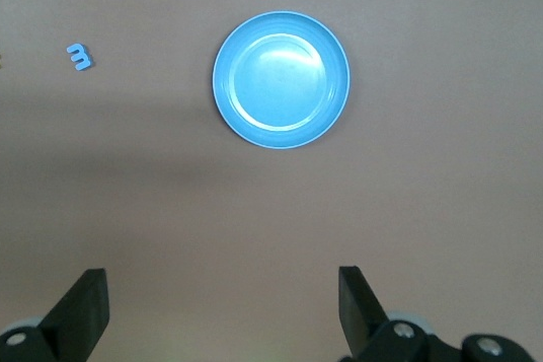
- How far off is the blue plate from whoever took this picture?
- approx. 58.1 centimetres
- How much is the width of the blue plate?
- approx. 19.6 centimetres
